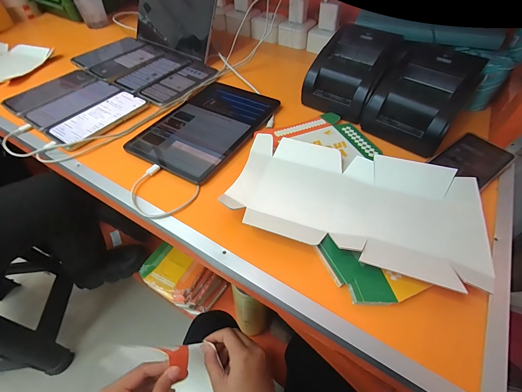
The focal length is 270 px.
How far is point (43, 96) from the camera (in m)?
0.554
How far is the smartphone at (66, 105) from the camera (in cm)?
53.0
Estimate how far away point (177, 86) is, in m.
0.580
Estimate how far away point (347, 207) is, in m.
0.348
